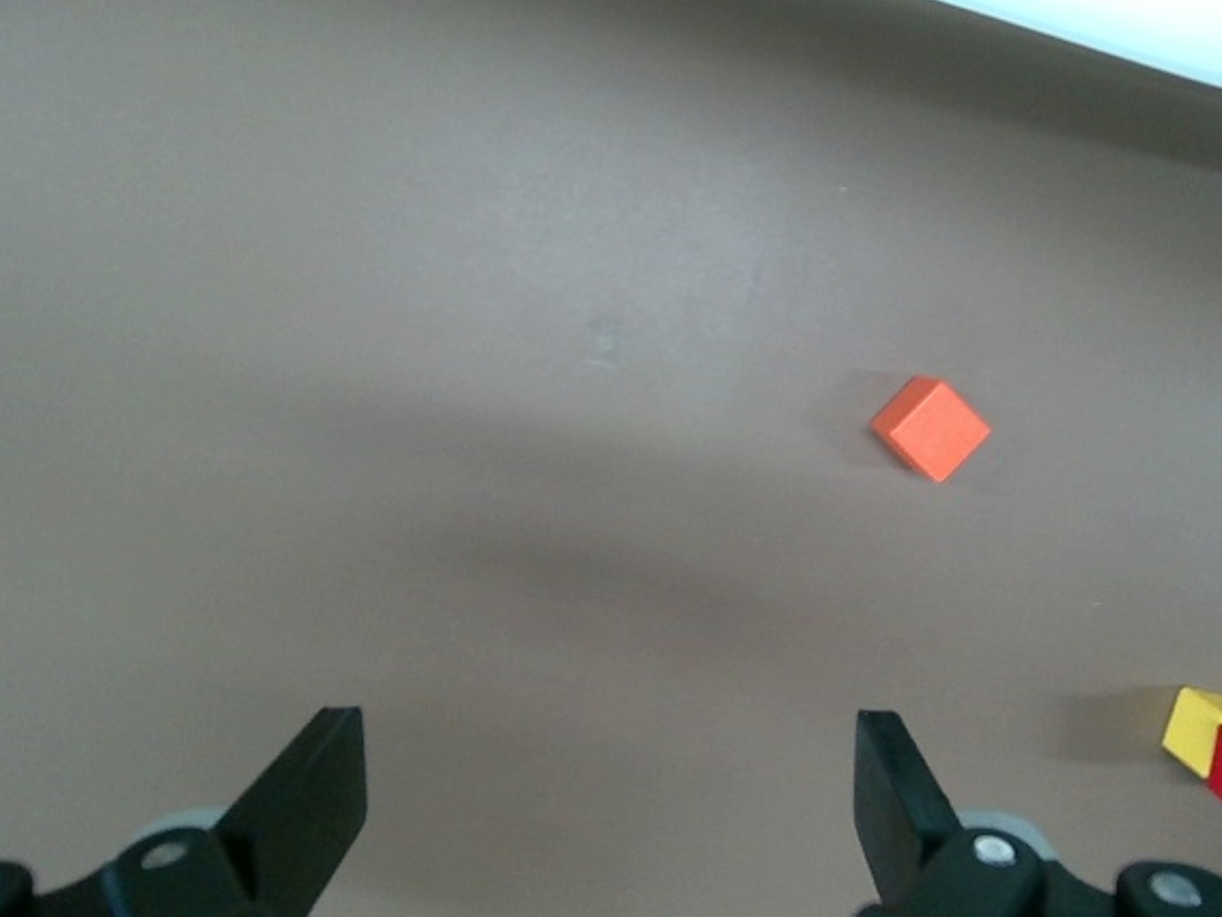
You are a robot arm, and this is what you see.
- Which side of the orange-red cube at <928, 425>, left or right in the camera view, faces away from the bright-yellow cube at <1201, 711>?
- left
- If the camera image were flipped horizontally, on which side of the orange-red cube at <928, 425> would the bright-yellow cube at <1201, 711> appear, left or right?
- left
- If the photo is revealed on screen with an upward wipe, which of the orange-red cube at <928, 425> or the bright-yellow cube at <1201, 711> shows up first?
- the bright-yellow cube
